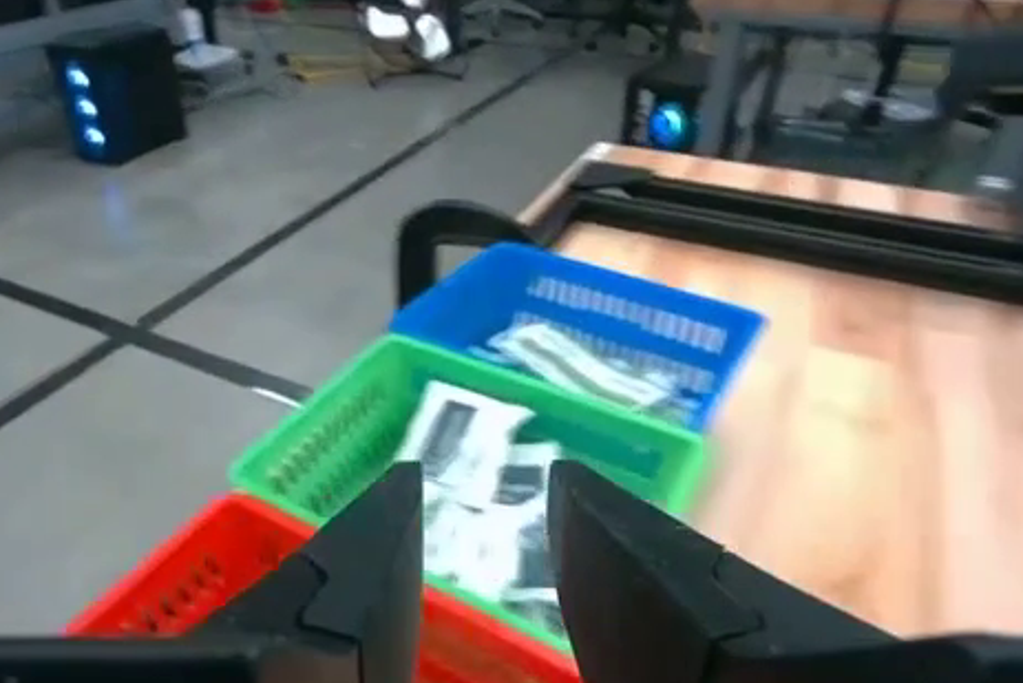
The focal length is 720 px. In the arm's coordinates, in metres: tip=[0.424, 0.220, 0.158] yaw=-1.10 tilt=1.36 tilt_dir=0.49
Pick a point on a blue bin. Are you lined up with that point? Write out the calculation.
Blue bin: at (648, 323)
Spot straight below the gripper: below the picture
Gap right in the picture ≈ 0.099 m
Gap up in the picture ≈ 0.256 m
Picture right, in the arm's axes = (cos(yaw), sin(yaw)) = (cos(-1.10), sin(-1.10)) = (0.454, -0.891)
Picture up, in the arm's axes = (-sin(yaw), cos(yaw)) = (0.891, 0.454)
Move = gap right × picture right + gap up × picture up = 0.099 × (0.454, -0.891) + 0.256 × (0.891, 0.454) = (0.273, 0.028) m
Target = tip + move = (0.424, 0.220) + (0.273, 0.028) = (0.697, 0.248) m
Distance to move = √(0.273² + 0.028²) = 0.274 m
Lined up (within 0.02 m)? 0.274 ≥ 0.02, so no
